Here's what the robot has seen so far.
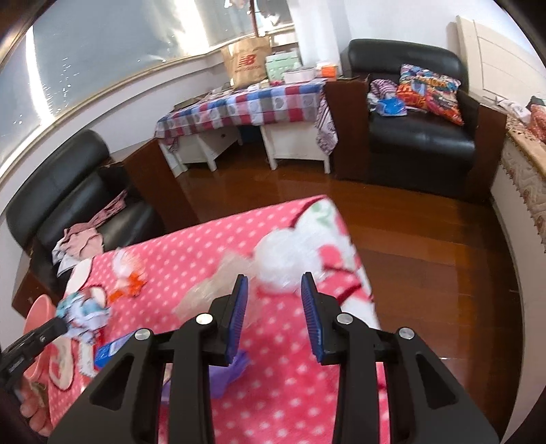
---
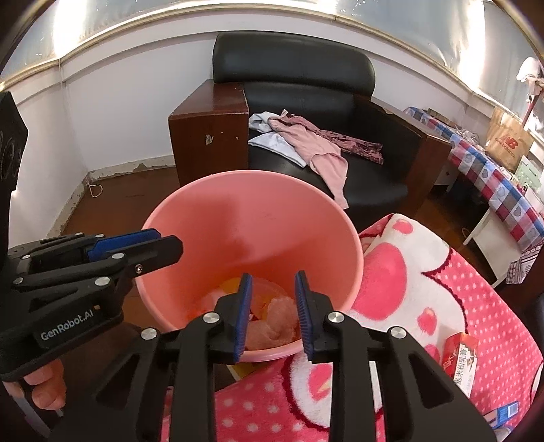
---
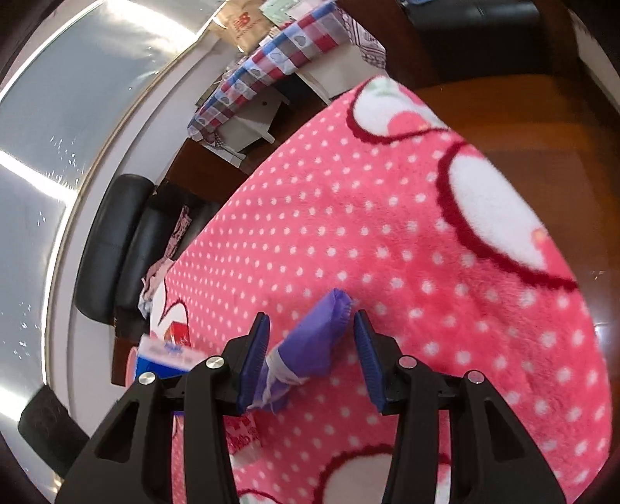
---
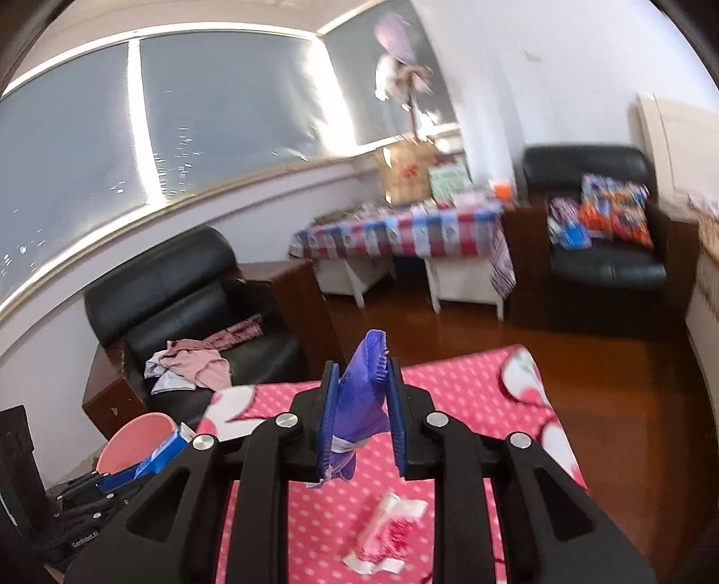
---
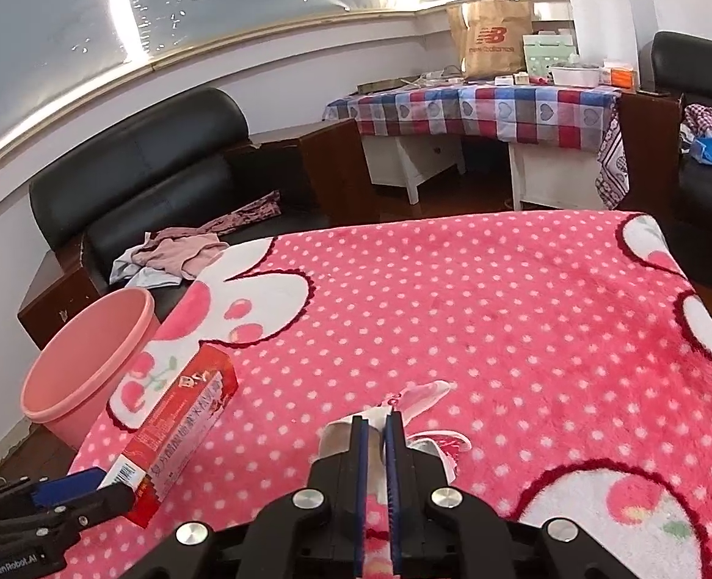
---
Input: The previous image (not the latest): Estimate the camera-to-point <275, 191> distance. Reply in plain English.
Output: Looking through the camera, point <275, 191> is about 161.8 cm away.
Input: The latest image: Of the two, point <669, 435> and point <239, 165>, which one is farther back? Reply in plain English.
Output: Measured from the camera, the farther of point <669, 435> and point <239, 165> is point <239, 165>.
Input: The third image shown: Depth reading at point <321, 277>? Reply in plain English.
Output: Measured from the camera, point <321, 277> is 16.4 cm away.
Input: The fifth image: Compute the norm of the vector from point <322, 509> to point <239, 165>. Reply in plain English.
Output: In the real scene, point <322, 509> and point <239, 165> are separated by 122.1 cm, point to point.
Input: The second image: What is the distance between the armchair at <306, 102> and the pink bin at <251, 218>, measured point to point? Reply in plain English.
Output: The Euclidean distance from the armchair at <306, 102> to the pink bin at <251, 218> measures 75.5 cm.
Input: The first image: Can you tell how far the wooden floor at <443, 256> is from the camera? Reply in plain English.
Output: The range from the camera to the wooden floor at <443, 256> is 64.2 cm.
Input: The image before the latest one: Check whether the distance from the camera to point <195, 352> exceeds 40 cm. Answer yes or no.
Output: Yes.
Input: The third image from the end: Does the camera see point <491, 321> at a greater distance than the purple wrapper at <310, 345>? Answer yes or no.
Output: No.
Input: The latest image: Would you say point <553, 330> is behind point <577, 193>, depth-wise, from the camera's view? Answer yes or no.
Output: No.
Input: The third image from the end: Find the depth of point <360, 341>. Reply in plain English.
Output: Point <360, 341> appears at a camera distance of 10.3 cm.
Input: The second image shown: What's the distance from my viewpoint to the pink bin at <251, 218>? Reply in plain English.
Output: The estimated depth of the pink bin at <251, 218> from the camera is 31.0 cm.
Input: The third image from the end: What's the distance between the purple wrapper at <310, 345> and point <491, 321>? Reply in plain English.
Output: Straight-line distance, the purple wrapper at <310, 345> to point <491, 321>: 9.0 cm.
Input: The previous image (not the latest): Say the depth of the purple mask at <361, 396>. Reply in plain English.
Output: The camera sees the purple mask at <361, 396> at a depth of 11.5 cm.
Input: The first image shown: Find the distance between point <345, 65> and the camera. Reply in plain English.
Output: The camera is separated from point <345, 65> by 107.0 cm.
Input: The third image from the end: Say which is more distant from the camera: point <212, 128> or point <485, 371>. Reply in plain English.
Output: Of point <212, 128> and point <485, 371>, the camera is farther from point <212, 128>.
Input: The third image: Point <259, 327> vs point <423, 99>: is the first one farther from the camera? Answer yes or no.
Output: No.
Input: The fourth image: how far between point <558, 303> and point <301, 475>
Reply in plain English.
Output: In the real scene, point <558, 303> and point <301, 475> are separated by 118.5 cm, point to point.
